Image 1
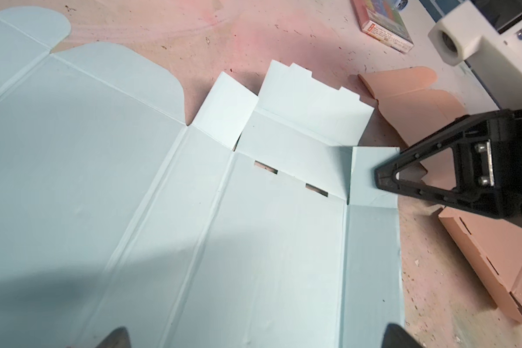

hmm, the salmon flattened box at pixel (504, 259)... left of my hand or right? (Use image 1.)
Right

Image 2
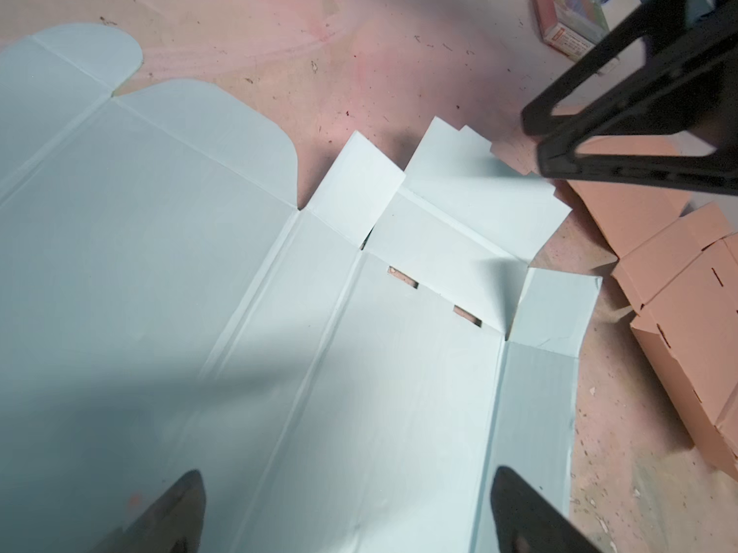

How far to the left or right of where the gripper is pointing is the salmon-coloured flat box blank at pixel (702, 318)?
Right by 33.4 cm

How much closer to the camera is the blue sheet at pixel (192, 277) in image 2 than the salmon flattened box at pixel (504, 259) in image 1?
18.8 cm

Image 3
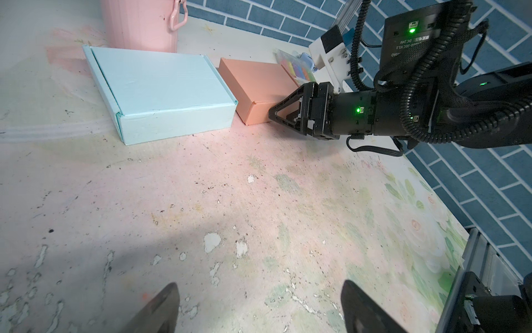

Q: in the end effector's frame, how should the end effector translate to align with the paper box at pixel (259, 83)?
Right by 0.6 cm, up by 8.4 cm

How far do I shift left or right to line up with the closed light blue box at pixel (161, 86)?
Left by 11.8 cm

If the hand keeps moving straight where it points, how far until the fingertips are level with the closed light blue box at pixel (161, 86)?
Approximately 19.6 cm

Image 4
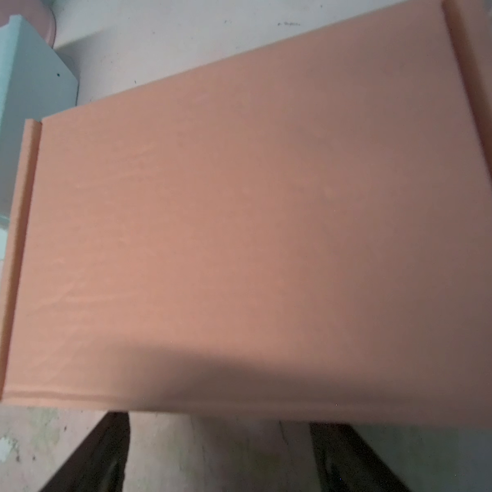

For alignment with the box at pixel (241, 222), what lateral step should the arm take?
Right by 0.9 cm

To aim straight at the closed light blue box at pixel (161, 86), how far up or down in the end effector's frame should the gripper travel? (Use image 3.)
Up by 8.3 cm

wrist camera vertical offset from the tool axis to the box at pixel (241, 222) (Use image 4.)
Up by 5.9 cm

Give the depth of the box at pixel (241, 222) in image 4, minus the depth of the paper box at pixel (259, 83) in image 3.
-24.6 cm

